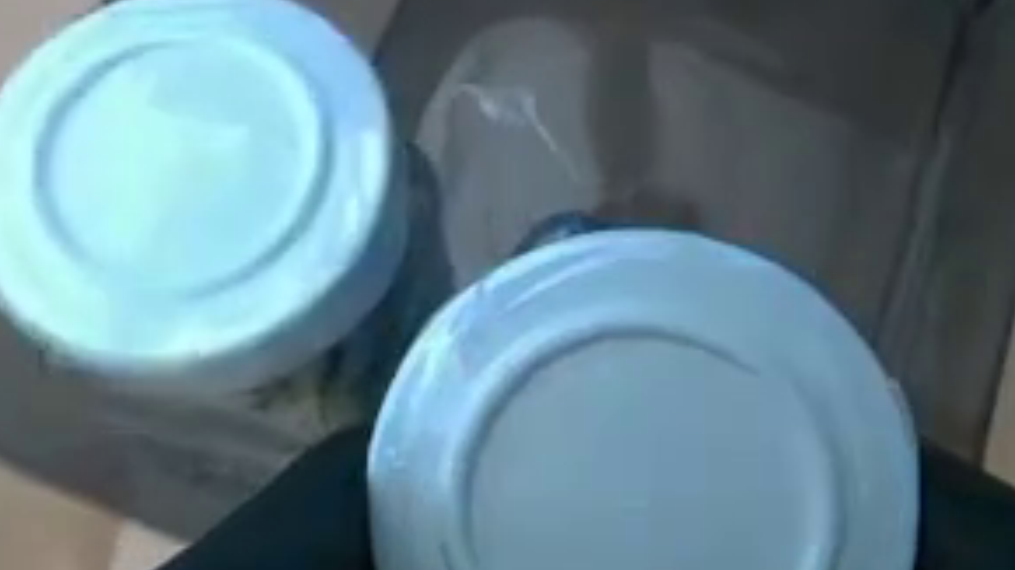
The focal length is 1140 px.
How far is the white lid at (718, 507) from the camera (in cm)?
8.9
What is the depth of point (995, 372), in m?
0.209
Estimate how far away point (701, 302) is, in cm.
9.0
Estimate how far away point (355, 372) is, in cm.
11.5
